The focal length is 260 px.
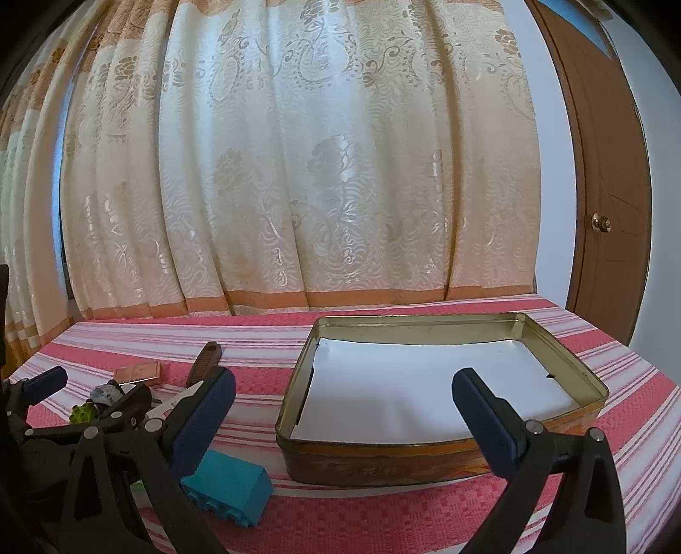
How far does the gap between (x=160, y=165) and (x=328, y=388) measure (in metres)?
0.45

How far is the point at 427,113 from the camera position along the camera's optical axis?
1.170 feet

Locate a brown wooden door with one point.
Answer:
(605, 171)

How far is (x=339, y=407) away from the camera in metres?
0.23

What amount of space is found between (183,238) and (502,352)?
0.53 m

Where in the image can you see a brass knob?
(600,222)

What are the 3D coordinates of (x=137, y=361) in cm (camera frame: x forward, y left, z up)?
(29.8, 31.4, -10.4)

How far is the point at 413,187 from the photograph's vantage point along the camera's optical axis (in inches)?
16.61

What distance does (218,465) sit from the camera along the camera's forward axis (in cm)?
13.2

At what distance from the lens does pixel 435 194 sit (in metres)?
0.41

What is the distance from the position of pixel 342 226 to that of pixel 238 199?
187mm

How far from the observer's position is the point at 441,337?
0.33 m

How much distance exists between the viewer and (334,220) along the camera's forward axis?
42.8 centimetres

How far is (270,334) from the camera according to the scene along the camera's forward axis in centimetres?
39.4

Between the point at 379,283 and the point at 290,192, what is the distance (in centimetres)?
22.6

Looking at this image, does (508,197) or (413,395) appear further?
(508,197)

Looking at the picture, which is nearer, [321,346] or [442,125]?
[321,346]

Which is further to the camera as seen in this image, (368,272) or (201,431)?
(368,272)

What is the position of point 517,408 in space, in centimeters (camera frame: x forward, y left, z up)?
(19.8, -17.2, -11.4)
